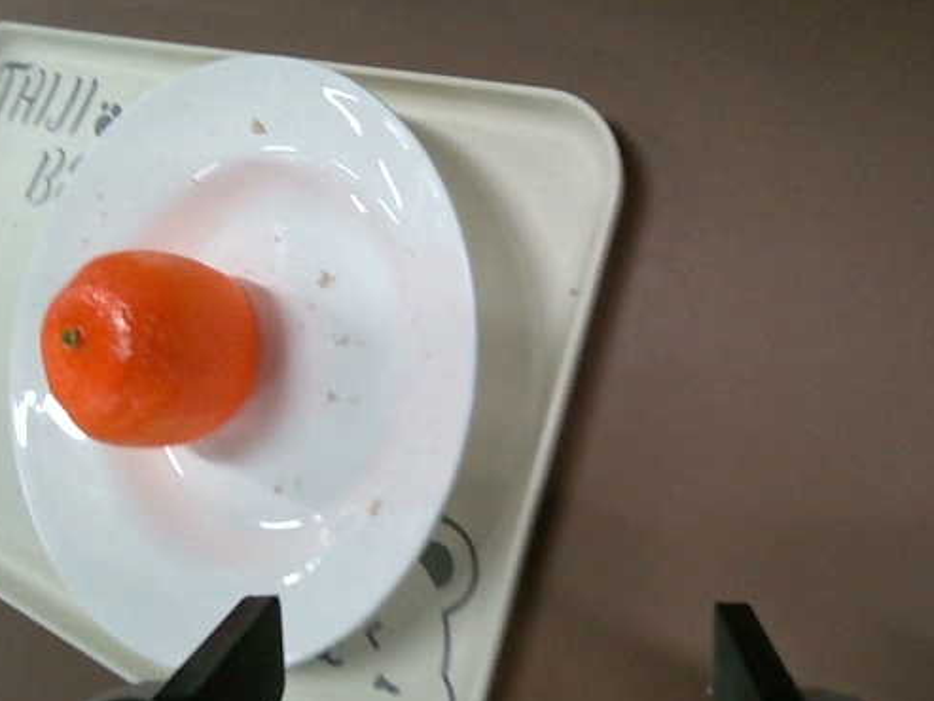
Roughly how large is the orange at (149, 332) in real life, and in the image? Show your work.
Real size: about 7.2 cm
Endpoints: (149, 251), (149, 444)
Size in pixels = 444 - 251 = 193 px
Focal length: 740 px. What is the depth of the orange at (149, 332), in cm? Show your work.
Depth = focal length * real size / size in pixels = 740 * 7.2 / 193 = 27.6 cm
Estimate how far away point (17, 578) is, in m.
0.354
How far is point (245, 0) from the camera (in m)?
0.332
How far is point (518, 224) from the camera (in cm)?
26.6
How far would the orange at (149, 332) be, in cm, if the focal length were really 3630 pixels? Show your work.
Depth = focal length * real size / size in pixels = 3630 * 7.2 / 193 = 135.4 cm
